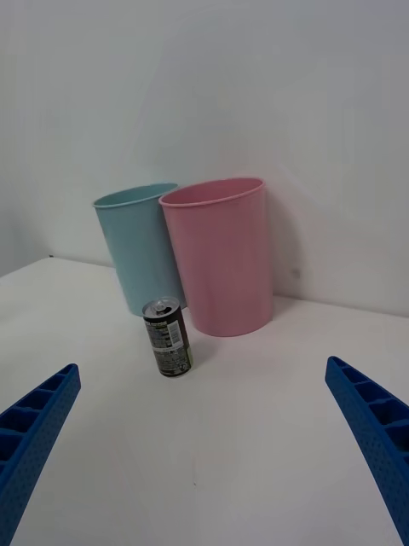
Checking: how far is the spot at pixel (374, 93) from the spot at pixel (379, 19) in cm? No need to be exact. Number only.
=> 7
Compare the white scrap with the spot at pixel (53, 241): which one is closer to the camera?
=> No white scrap in view
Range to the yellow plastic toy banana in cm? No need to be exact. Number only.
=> No yellow plastic toy banana in view
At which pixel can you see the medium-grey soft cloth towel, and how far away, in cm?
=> Medium-grey soft cloth towel not visible
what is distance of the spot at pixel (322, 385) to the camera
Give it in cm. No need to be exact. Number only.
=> 41
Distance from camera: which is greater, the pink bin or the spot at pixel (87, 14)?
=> spot at pixel (87, 14)
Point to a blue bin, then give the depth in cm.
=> (137, 251), 57 cm
